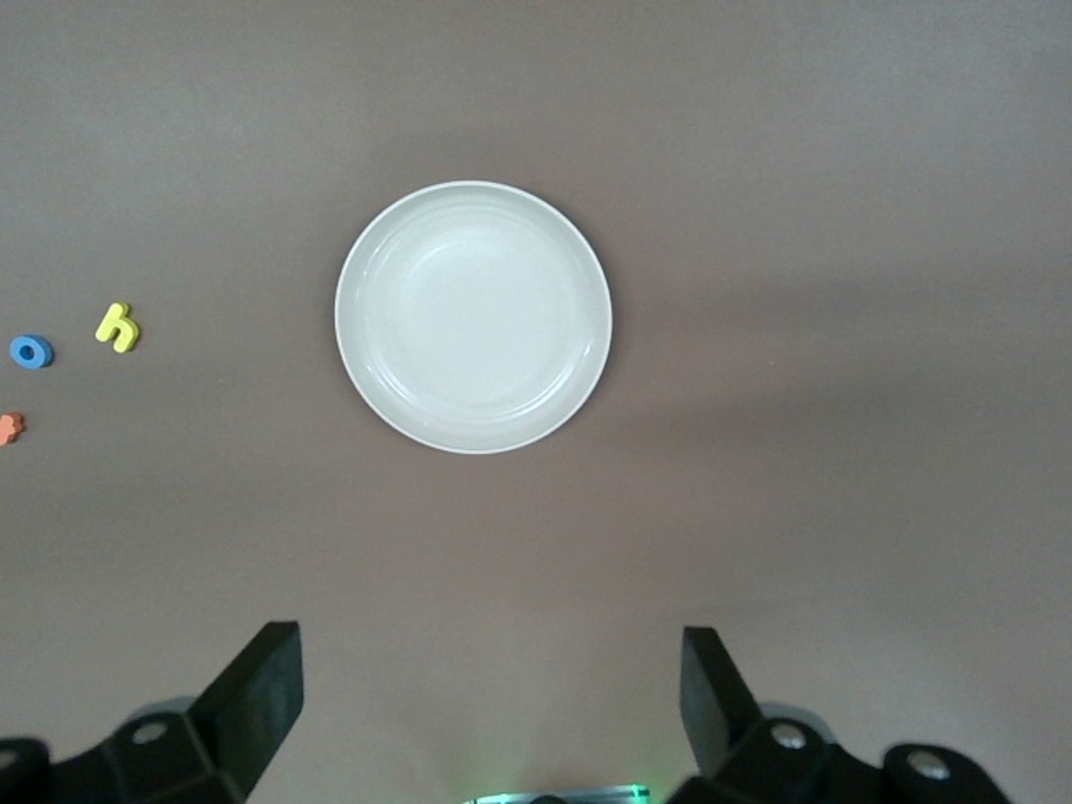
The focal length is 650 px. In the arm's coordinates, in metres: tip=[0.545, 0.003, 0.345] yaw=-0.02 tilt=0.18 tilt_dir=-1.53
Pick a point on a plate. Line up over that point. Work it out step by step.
Plate: pixel (474, 297)
Spot straight below the gripper: (515, 351)
Offset right in the picture ≈ -0.030 m
Offset up in the picture ≈ 0.041 m
Picture right, in the arm's axes = (cos(yaw), sin(yaw)) = (cos(-0.02), sin(-0.02)) = (1.000, -0.020)
Picture up, in the arm's axes = (-sin(yaw), cos(yaw)) = (0.020, 1.000)
Move = offset right * picture right + offset up * picture up = -0.030 * (1.000, -0.020) + 0.041 * (0.020, 1.000) = (-0.029, 0.042) m
New position = tip + move = (0.545, 0.003) + (-0.029, 0.042) = (0.516, 0.045) m
Length of the move = sqrt((-0.029)^2 + 0.042^2) = 0.051 m
Lined up before moving (within 0.02 m)? 0.051 >= 0.02, so no
